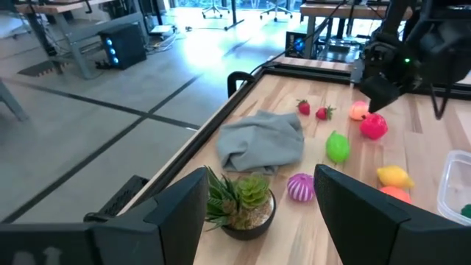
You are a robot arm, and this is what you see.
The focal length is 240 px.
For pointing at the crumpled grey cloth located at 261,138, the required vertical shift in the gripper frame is down.
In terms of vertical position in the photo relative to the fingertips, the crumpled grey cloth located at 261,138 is further up.
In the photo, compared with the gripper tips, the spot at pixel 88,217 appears lower.
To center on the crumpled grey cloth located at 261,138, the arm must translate right.
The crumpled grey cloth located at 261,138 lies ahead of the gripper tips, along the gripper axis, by 38.6 centimeters.
